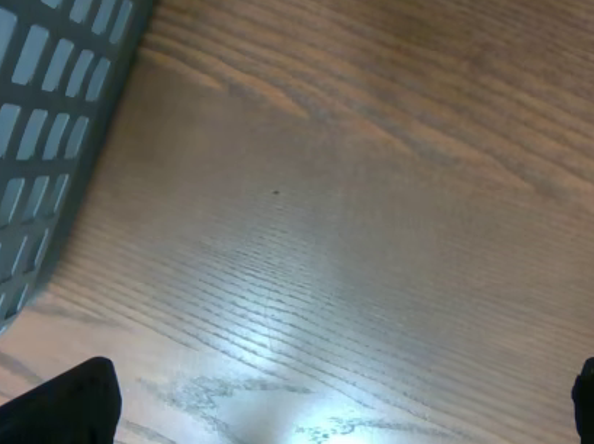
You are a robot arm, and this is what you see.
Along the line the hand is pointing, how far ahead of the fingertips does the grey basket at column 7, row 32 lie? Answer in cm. ~12.4 centimetres
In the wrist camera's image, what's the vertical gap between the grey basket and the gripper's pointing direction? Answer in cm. up: 5.8 centimetres
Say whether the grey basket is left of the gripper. yep
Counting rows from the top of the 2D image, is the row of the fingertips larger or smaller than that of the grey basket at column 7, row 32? larger
